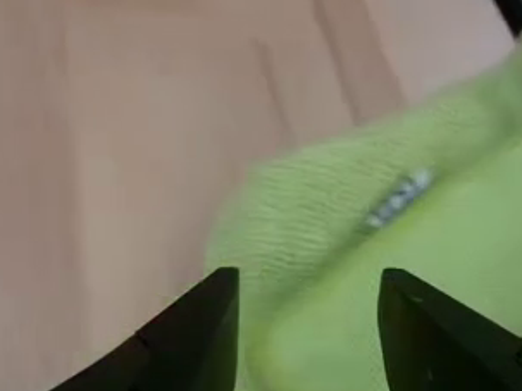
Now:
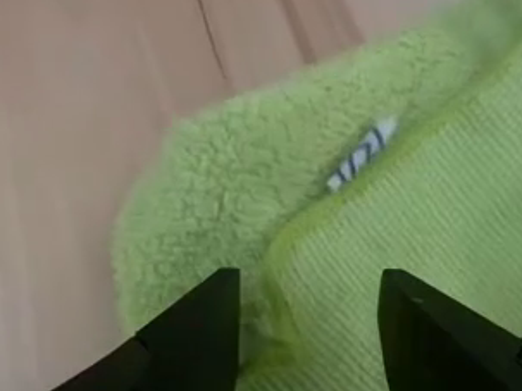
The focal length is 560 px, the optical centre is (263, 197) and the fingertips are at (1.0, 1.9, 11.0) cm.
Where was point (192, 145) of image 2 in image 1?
[261, 183]
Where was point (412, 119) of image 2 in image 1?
[442, 172]
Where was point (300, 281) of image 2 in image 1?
[345, 302]
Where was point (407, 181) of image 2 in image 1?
[436, 224]
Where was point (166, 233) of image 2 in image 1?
[240, 253]
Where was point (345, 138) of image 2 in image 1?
[386, 185]
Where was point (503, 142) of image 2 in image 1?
[518, 195]
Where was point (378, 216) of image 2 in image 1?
[410, 251]
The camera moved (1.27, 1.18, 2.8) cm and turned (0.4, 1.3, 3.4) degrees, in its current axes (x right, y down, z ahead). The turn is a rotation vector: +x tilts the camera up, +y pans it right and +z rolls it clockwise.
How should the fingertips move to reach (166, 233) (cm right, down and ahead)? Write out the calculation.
Same point in image 1: (240, 253)
Lens distortion: small
Corrected for the turn = (240, 253) rotated by (-0.4, -1.3, -3.4) degrees = (231, 259)
Shift in x = 231 − 166 = 65 px
Pixels from centre = 231 − 263 = -32 px
Depth = (focal length × move right − pixels from centre × move ahead) / shift = (560 × 1.27 − (-32) × 2.8) / 65 = (711.2 − (-89.6)) / 65 = 800.8 / 65 = 12.3 cm
Right of the camera = (x − centre x) × depth / focal length = (166 − 263) × 12.3 / 560 = -2.1 cm
Down from the camera = (y − centre y) × depth / focal length = (233 − 197) × 12.3 / 560 = 0.8 cm
From the fingertips = (right, down, depth) − fingertips = (-2.1, 0.8, 12.3) − (1.0, 1.9, 11.0) = (-3.1, -1.1, 1.3) cm
Between the fingers? no
